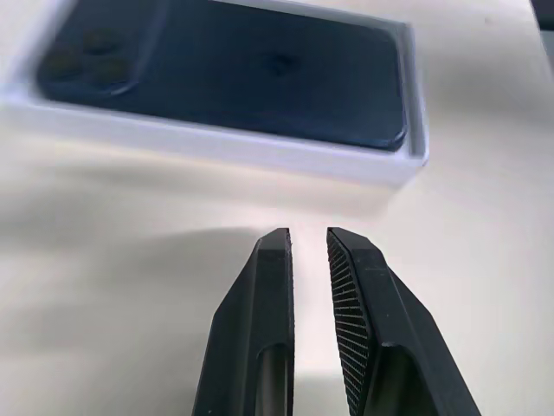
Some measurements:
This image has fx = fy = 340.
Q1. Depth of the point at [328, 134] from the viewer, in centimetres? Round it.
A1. About 13 centimetres.

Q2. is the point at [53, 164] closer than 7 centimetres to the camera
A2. No.

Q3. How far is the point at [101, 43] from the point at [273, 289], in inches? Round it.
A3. Straight line: 5 inches.

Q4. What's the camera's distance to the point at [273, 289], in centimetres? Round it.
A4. That's 7 centimetres.

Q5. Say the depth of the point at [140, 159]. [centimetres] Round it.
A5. That's 13 centimetres.

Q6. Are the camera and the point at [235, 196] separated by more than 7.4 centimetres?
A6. Yes.

